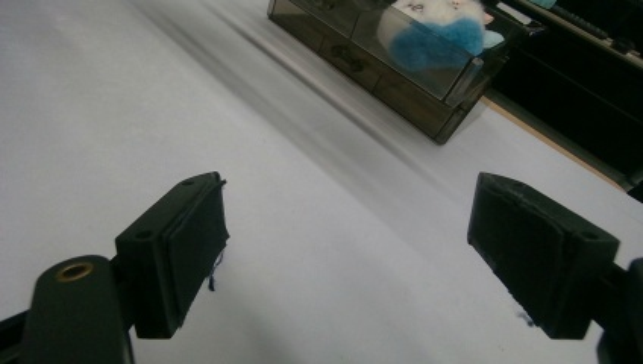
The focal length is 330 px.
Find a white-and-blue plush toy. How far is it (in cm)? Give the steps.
Location: (448, 18)
Edges: (378, 35), (484, 35)
Size in pixels = 484 - 378 = 106 px
Physical size: about 6.2 cm
Depth = focal length * physical size / size in pixels = 330 * 6.2 / 106 = 19.3 cm
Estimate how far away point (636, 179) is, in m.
1.311
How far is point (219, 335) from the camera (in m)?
0.122
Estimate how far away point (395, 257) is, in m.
0.180
